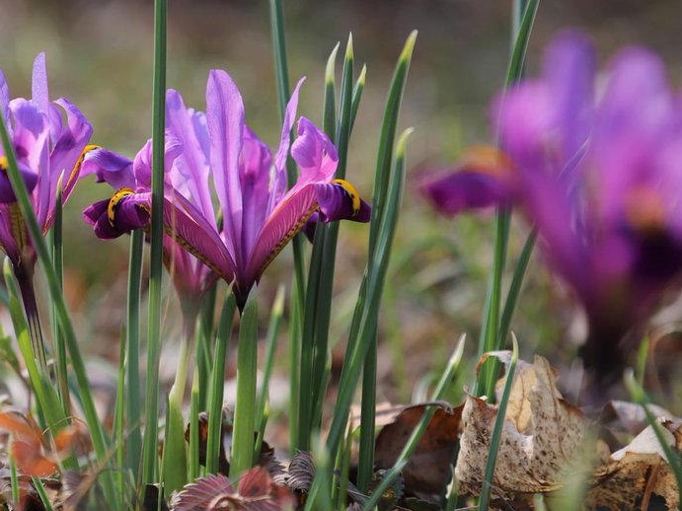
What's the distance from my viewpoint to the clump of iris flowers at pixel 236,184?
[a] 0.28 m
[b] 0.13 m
a

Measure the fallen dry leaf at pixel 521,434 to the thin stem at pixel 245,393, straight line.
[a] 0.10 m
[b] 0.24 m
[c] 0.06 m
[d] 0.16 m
c

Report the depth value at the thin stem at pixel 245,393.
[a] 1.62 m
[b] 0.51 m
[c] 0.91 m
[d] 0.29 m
d

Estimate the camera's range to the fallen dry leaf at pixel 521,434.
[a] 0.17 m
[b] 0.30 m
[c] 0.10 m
b

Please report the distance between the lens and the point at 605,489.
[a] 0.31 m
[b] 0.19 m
a

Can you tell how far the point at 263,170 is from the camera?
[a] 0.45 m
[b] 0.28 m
b

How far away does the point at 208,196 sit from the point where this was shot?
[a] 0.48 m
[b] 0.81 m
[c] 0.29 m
c

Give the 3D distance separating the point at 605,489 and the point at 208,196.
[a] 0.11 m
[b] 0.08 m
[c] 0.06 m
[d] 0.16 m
a

